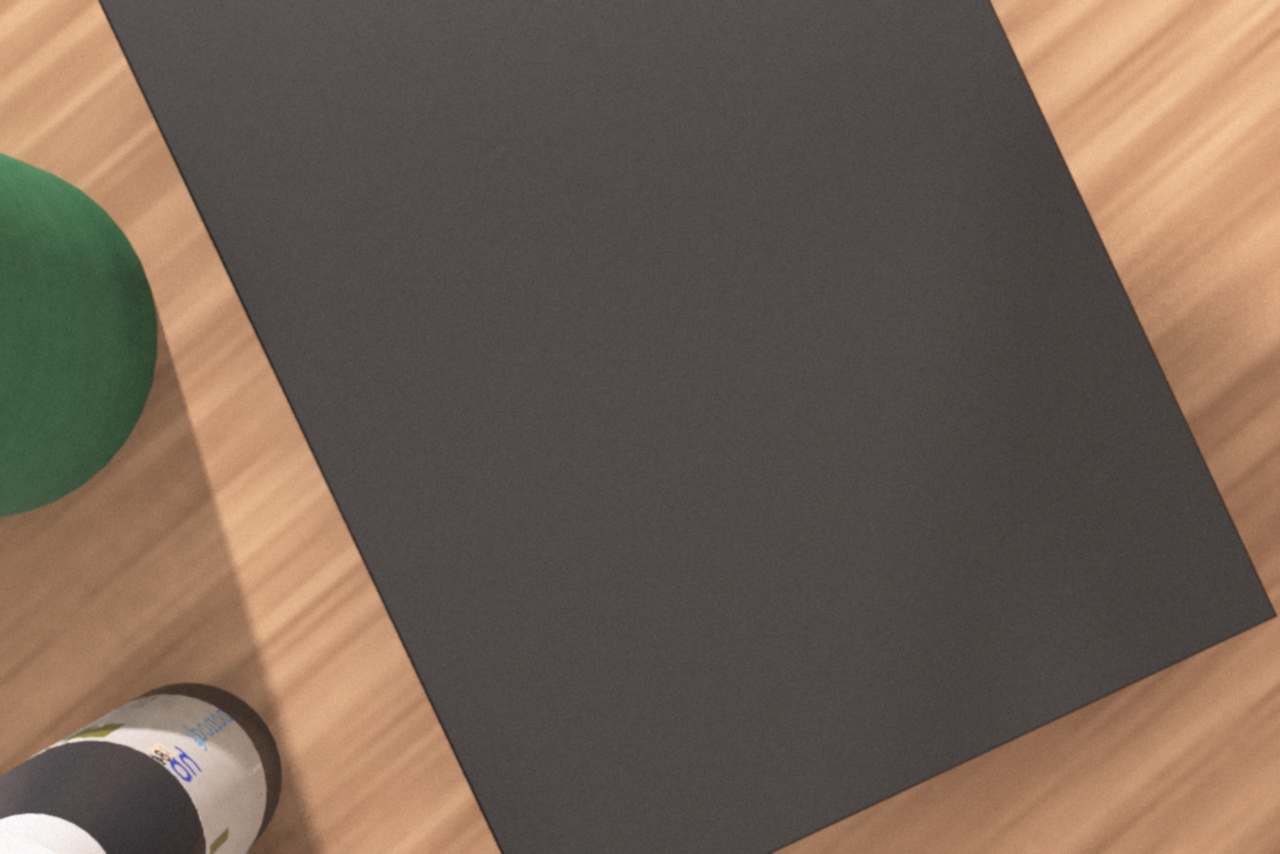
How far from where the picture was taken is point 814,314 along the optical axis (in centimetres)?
31.2

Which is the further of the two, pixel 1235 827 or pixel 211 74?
pixel 1235 827

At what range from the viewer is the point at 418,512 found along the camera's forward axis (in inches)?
12.31

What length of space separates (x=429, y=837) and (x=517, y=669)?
2.28 inches

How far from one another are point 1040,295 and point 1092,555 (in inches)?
2.15

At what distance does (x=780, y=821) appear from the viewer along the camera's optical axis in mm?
313

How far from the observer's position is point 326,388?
312 mm

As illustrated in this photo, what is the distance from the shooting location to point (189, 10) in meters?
0.312

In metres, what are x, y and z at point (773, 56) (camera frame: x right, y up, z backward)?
(0.027, 0.076, -0.312)

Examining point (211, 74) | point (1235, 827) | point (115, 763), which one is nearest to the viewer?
point (115, 763)

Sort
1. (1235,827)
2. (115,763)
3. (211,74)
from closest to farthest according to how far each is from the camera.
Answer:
(115,763), (211,74), (1235,827)

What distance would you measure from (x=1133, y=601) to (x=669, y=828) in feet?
0.350

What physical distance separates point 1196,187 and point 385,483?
0.193m

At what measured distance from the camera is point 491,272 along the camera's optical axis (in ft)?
1.024

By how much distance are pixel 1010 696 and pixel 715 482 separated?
2.97 inches

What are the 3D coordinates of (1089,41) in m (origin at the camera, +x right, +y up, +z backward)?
(0.102, 0.087, -0.343)

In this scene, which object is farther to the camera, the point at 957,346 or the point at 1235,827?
the point at 1235,827

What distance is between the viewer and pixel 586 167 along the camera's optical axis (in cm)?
31.2

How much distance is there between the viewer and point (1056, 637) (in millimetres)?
313

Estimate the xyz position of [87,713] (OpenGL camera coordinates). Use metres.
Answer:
(-0.125, -0.065, -0.344)

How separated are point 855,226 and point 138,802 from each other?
17.7 cm

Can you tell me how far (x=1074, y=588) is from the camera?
31.3 cm

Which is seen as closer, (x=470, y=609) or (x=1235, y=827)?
(x=470, y=609)
